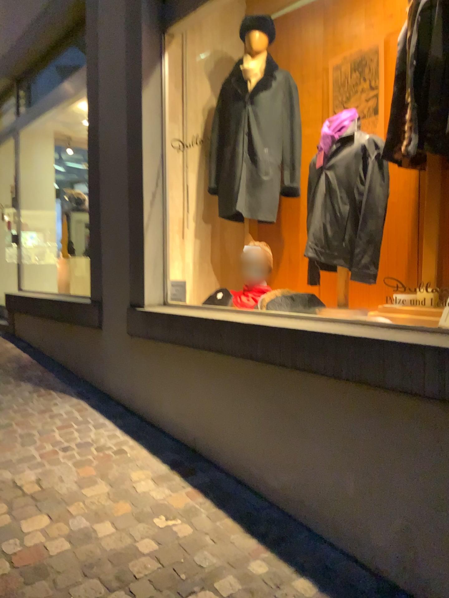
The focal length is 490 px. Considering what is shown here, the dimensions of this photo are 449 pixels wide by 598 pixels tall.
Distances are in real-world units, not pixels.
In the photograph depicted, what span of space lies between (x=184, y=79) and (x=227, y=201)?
0.89 meters

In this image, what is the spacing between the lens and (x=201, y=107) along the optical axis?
3.42 m

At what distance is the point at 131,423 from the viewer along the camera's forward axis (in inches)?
120

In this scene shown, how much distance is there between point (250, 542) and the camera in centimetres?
199

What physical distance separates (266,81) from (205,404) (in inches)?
78.4

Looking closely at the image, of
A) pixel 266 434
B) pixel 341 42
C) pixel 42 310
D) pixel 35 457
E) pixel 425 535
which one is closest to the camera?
pixel 425 535

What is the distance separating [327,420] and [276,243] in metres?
1.66

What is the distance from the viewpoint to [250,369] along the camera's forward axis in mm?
2326

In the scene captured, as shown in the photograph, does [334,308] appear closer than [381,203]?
No

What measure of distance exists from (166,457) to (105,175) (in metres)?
1.87

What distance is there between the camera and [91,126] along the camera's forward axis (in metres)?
3.35

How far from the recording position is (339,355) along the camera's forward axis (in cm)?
192

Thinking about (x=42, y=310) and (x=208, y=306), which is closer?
(x=208, y=306)

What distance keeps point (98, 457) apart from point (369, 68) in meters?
2.63

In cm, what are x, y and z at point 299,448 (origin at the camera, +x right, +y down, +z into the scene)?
(33, 68, 215)

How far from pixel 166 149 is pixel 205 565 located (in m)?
2.34

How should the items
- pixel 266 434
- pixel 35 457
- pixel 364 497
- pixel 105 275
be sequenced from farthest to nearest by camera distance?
pixel 105 275 → pixel 35 457 → pixel 266 434 → pixel 364 497

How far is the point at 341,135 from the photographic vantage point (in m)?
2.55

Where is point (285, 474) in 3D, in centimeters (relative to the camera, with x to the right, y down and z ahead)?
(27, 81, 220)

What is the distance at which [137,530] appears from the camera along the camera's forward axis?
2.04 metres

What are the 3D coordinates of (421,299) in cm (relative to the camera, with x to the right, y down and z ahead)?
(93, 3, 232)

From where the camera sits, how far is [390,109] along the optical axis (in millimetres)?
2463

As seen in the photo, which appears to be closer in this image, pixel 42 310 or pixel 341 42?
pixel 341 42
